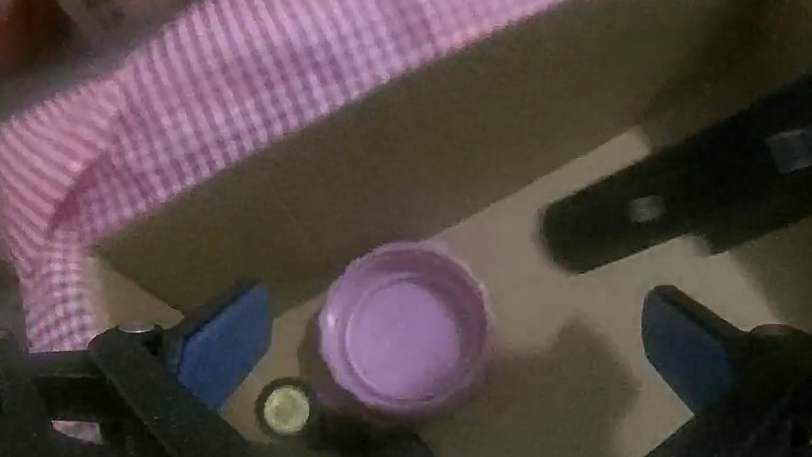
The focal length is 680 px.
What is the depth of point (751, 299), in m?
0.27
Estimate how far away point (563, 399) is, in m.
0.25
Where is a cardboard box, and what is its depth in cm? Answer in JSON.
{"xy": [457, 153], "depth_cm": 26.8}
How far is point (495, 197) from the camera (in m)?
0.30
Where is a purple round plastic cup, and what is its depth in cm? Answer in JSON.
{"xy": [407, 335], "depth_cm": 26.9}
